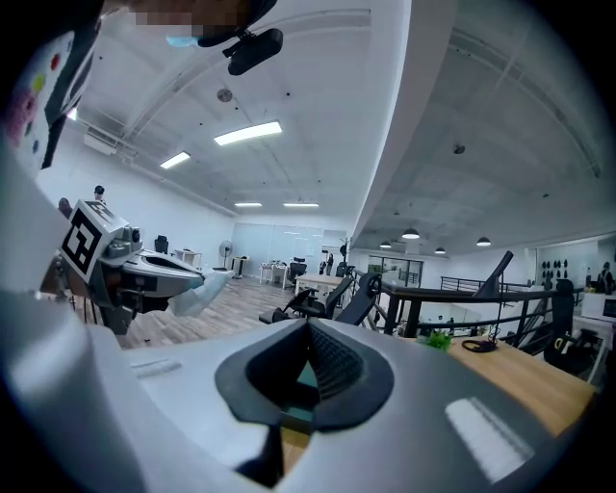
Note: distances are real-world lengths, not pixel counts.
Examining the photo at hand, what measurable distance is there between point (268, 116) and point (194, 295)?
11.304 feet

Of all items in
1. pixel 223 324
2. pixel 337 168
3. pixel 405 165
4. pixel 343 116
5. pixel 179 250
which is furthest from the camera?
pixel 179 250

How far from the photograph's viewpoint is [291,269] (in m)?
4.503

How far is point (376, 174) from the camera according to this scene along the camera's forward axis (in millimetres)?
1509

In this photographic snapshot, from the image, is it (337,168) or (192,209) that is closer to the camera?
(337,168)

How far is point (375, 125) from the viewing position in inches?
85.34

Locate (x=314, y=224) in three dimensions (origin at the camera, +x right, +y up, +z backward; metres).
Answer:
(0.249, 0.822, -5.598)

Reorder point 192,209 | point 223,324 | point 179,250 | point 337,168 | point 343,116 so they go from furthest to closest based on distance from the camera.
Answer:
point 192,209, point 179,250, point 337,168, point 343,116, point 223,324

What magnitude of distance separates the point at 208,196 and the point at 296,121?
15.288ft

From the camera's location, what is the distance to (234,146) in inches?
126.01

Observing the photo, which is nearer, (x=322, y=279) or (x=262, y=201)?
(x=322, y=279)

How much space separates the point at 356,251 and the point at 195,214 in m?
6.612

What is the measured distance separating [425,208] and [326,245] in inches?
152.69

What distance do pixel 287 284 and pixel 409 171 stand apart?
16.763 ft

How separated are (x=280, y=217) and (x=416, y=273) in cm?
575.9

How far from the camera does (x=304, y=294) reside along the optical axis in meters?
1.595

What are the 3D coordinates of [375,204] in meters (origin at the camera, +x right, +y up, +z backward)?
(1.149, 0.702, -2.298)

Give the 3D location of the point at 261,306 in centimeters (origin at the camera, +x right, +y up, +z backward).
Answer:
(-100.8, -131.5, -297.2)

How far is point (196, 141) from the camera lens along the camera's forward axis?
111.51 inches

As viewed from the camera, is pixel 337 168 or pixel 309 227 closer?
pixel 337 168

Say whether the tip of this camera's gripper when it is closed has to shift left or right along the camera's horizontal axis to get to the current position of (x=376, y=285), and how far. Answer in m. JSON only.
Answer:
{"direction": "right", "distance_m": 0.509}

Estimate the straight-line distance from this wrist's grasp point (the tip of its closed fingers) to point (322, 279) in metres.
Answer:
2.902

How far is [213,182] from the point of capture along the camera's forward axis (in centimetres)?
516.4

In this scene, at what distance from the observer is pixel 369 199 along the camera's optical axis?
7.168 feet

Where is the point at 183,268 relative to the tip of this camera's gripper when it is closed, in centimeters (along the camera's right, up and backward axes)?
(-17.3, 2.1, -6.7)

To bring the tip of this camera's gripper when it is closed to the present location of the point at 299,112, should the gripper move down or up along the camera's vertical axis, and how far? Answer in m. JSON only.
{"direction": "up", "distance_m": 2.549}

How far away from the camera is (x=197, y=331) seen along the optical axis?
4.935 feet
